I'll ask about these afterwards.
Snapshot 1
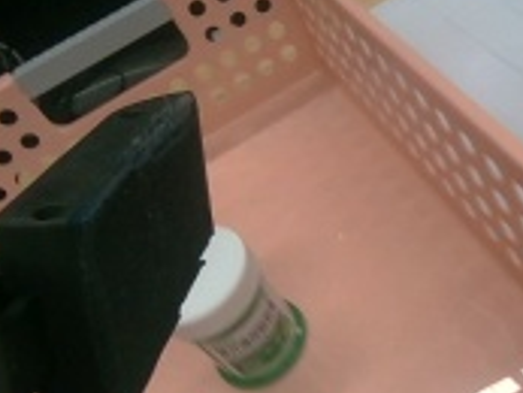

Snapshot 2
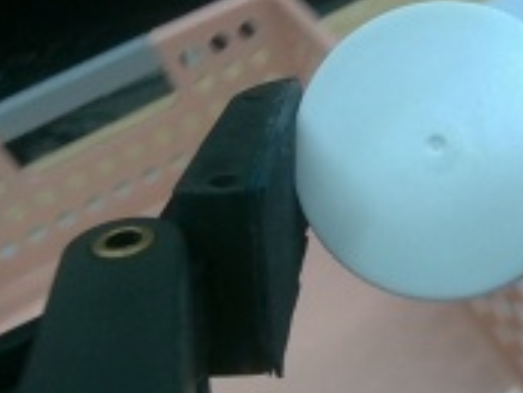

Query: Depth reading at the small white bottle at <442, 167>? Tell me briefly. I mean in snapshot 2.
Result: Looks like 3.5in.
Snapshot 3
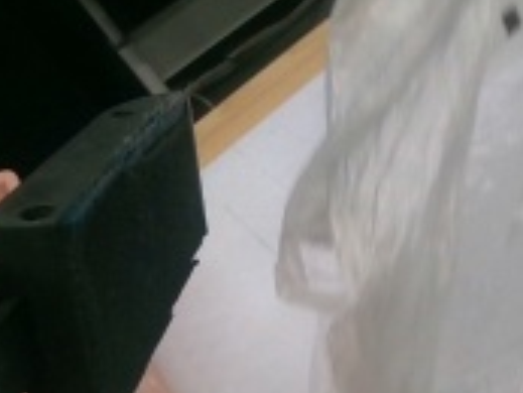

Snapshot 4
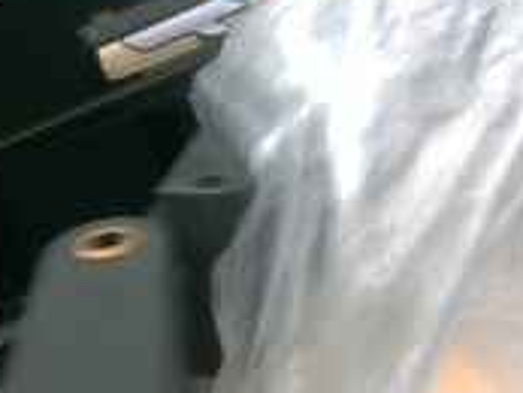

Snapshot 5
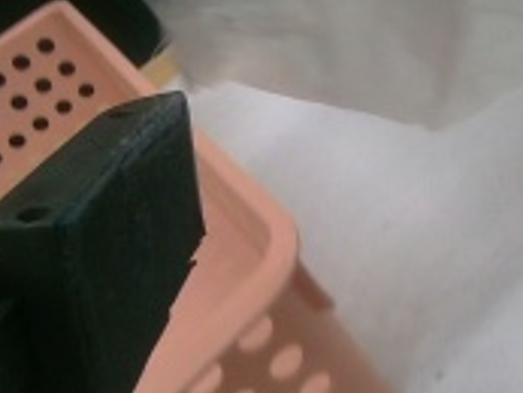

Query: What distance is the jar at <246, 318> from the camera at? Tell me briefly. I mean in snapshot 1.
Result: Around 9.3in.
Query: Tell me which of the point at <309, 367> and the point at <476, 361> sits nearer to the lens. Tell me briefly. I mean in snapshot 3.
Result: I'd say the point at <476, 361>.
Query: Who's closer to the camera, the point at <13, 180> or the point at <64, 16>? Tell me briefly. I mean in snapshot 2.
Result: It looks like the point at <13, 180> is nearer.
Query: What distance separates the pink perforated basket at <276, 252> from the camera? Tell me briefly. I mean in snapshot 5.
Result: Looks like 5.7in.
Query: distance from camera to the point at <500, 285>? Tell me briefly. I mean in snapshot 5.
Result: Estimated at 8.1in.
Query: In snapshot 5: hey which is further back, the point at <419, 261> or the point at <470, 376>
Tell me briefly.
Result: I think the point at <419, 261>.
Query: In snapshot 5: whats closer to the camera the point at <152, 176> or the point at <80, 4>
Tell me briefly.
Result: I'd say the point at <152, 176>.
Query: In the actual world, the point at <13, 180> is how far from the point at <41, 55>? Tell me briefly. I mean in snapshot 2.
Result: They're about 63.7in apart.
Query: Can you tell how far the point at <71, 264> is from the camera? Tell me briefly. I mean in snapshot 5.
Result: Looks like 3.0in.
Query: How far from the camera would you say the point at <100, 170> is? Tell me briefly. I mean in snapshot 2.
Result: Approximately 13.3in.
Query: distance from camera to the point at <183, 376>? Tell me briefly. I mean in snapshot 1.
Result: I'd say 11.0in.
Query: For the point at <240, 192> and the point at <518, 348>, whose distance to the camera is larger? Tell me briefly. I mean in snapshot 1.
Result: Probably the point at <240, 192>.
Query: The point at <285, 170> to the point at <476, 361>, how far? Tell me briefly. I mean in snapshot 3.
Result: roughly 7.1in
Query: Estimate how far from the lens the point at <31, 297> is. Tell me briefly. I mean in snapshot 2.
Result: 13.6in.
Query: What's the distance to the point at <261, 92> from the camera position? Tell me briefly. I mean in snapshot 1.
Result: It's 14.5in away.
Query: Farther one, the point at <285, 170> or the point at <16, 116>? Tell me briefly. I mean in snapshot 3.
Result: the point at <16, 116>
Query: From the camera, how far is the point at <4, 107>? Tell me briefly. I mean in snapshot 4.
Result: I'd estimate 68.8in.
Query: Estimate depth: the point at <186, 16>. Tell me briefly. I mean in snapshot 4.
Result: Close to 46.0in.
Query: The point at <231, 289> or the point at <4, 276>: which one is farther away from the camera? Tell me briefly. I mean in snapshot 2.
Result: Looks like the point at <4, 276>.
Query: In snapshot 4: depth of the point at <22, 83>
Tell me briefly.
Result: Around 68.2in.
